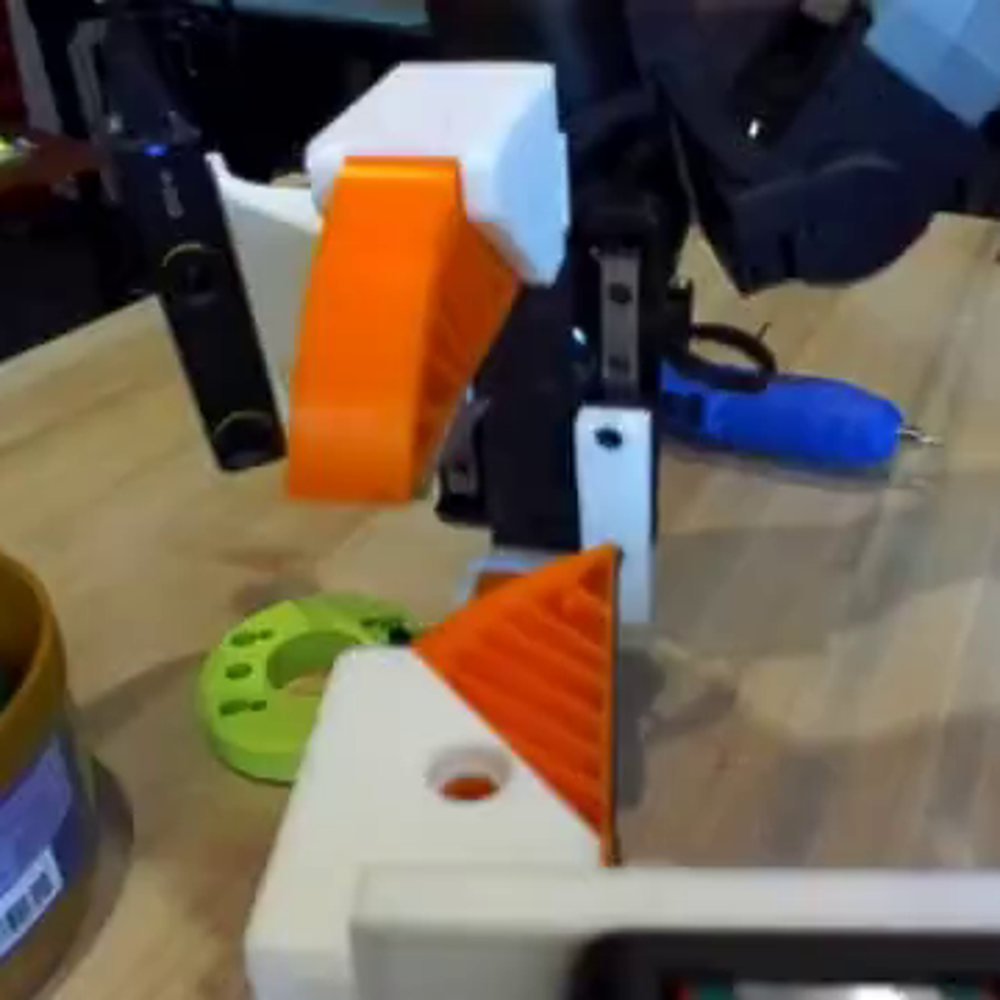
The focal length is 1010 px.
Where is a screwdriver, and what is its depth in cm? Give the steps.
Position in the image: (812, 420)
Edge pixels: (794, 462), (805, 376)
Apparent size = √((805 − 794)² + (462 − 376)²) = 87 px
Actual size ≈ 4.5 cm
Depth = focal length × actual size ÷ apparent size = 1010 × 4.5 ÷ 87 = 52.2 cm
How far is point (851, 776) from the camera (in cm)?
36.9
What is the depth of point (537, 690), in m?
0.153
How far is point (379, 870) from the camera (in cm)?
11.1
